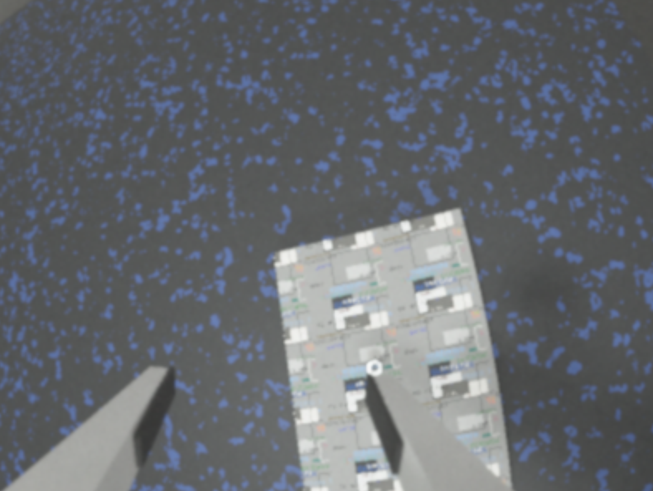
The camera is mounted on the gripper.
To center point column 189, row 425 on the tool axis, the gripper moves 7.3 cm to the left and 14.8 cm down.
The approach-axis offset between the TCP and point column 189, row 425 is 21.4 cm.
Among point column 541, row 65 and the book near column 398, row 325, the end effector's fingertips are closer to the book near column 398, row 325.
